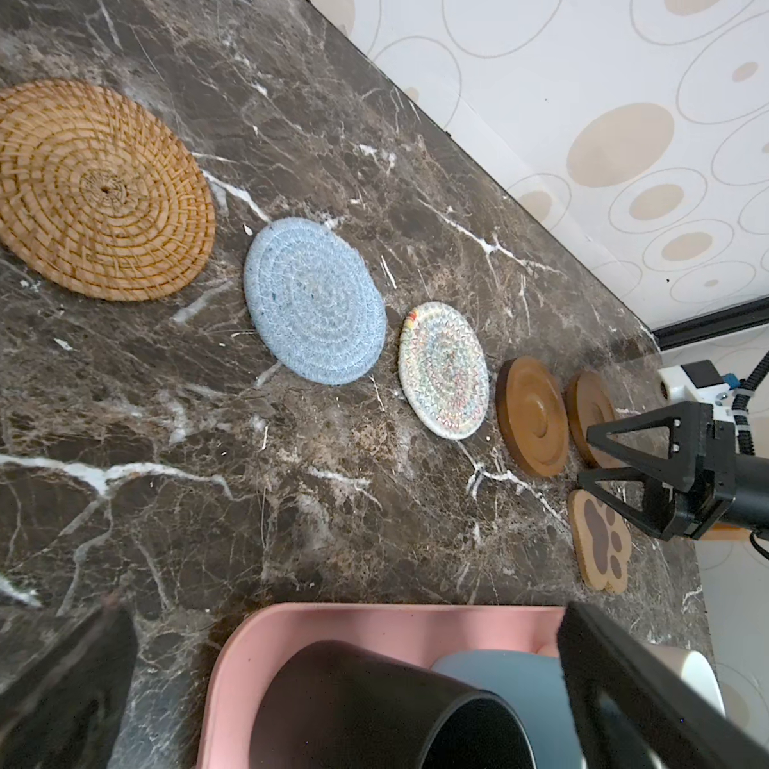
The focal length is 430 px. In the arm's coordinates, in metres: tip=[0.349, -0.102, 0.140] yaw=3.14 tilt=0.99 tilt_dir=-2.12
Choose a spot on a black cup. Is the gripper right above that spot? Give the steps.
Black cup: pixel (351, 709)
Going straight down, the gripper lands at: (159, 589)
Offset right in the picture ≈ 0.061 m
Offset up in the picture ≈ -0.041 m
Picture right, in the arm's axes = (cos(yaw), sin(yaw)) = (cos(3.14), sin(3.14)) = (-1.000, 0.002)
Picture up, in the arm's axes = (-sin(yaw), cos(yaw)) = (-0.002, -1.000)
Move = offset right × picture right + offset up × picture up = 0.061 × (-1.000, 0.002) + (-0.041) × (-0.002, -1.000) = (-0.061, 0.041) m
Target = tip + move = (0.349, -0.102) + (-0.061, 0.041) = (0.288, -0.061) m
Length of the move = √((-0.061)² + 0.041²) = 0.073 m
Lined up (within 0.02 m)? 0.073 ≥ 0.02, so no
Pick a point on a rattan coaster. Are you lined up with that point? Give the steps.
Rattan coaster: pixel (91, 188)
Going straight down, the gripper lands at: (159, 589)
Offset right in the picture ≈ -0.055 m
Offset up in the picture ≈ 0.168 m
Picture right, in the arm's axes = (cos(yaw), sin(yaw)) = (cos(3.14), sin(3.14)) = (-1.000, 0.002)
Picture up, in the arm's axes = (-sin(yaw), cos(yaw)) = (-0.002, -1.000)
Move = offset right × picture right + offset up × picture up = -0.055 × (-1.000, 0.002) + 0.168 × (-0.002, -1.000) = (0.055, -0.168) m
Target = tip + move = (0.349, -0.102) + (0.055, -0.168) = (0.404, -0.270) m
Length of the move = √(0.055² + (-0.168)²) = 0.177 m
Lined up (within 0.02 m)? 0.177 ≥ 0.02, so no
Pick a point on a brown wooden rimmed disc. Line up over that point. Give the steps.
Brown wooden rimmed disc: pixel (530, 409)
Going straight down, the gripper lands at: (159, 589)
Offset right in the picture ≈ 0.320 m
Offset up in the picture ≈ 0.129 m
Picture right, in the arm's axes = (cos(yaw), sin(yaw)) = (cos(3.14), sin(3.14)) = (-1.000, 0.002)
Picture up, in the arm's axes = (-sin(yaw), cos(yaw)) = (-0.002, -1.000)
Move = offset right × picture right + offset up × picture up = 0.320 × (-1.000, 0.002) + 0.129 × (-0.002, -1.000) = (-0.320, -0.128) m
Target = tip + move = (0.349, -0.102) + (-0.320, -0.128) = (0.029, -0.230) m
Length of the move = √((-0.320)² + (-0.128)²) = 0.345 m
Already lined up (within 0.02 m)? 0.345 ≥ 0.02, so no
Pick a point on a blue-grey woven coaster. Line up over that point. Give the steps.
Blue-grey woven coaster: pixel (313, 295)
Going straight down, the gripper lands at: (159, 589)
Offset right in the picture ≈ 0.070 m
Offset up in the picture ≈ 0.157 m
Picture right, in the arm's axes = (cos(yaw), sin(yaw)) = (cos(3.14), sin(3.14)) = (-1.000, 0.002)
Picture up, in the arm's axes = (-sin(yaw), cos(yaw)) = (-0.002, -1.000)
Move = offset right × picture right + offset up × picture up = 0.070 × (-1.000, 0.002) + 0.157 × (-0.002, -1.000) = (-0.070, -0.157) m
Target = tip + move = (0.349, -0.102) + (-0.070, -0.157) = (0.279, -0.259) m
Length of the move = √((-0.070)² + (-0.157)²) = 0.172 m
Already lined up (within 0.02 m)? 0.172 ≥ 0.02, so no
